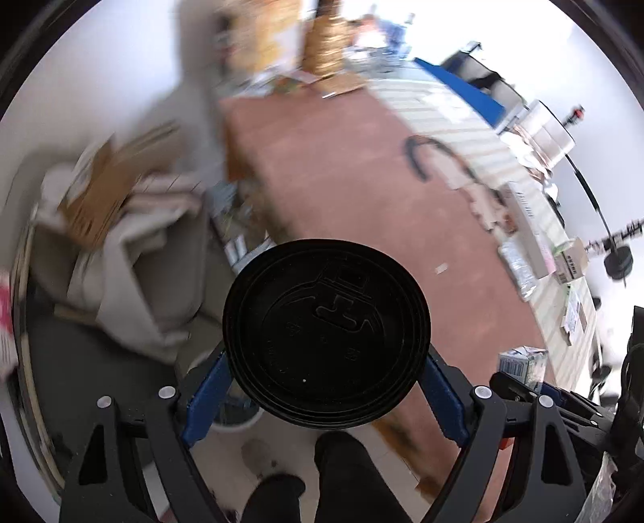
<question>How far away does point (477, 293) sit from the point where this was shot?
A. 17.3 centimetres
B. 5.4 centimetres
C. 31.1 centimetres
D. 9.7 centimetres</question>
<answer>C</answer>
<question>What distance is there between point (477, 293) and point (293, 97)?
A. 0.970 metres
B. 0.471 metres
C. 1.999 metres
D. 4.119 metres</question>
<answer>B</answer>
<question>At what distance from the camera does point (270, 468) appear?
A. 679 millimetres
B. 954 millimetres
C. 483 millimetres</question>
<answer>A</answer>
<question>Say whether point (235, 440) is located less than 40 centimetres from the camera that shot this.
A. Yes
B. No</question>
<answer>B</answer>
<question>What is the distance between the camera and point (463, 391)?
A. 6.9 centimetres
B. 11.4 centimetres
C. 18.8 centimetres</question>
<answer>A</answer>
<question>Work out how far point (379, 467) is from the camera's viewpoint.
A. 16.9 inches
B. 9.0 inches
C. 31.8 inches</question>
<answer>C</answer>
